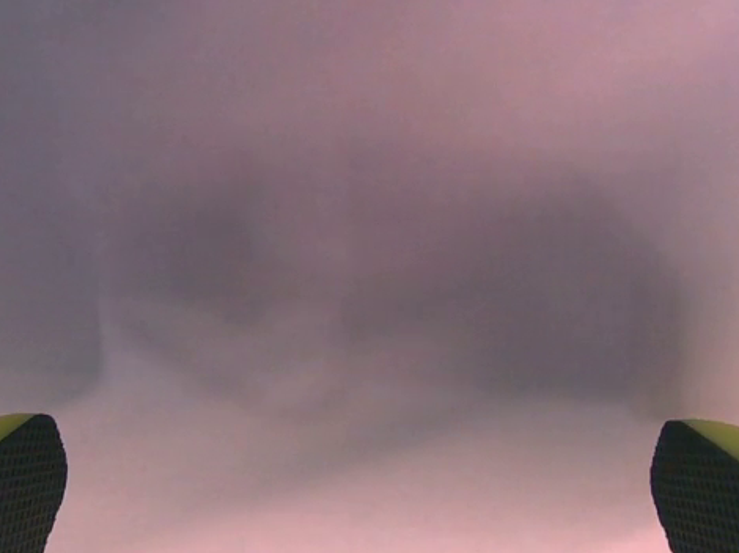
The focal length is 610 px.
Break down the path from the hand to the paper at [348, 129] into its three gripper-frame parts. (Unit: cm) Count left and up and forward as positive. [0.2, 4.2, 2.4]
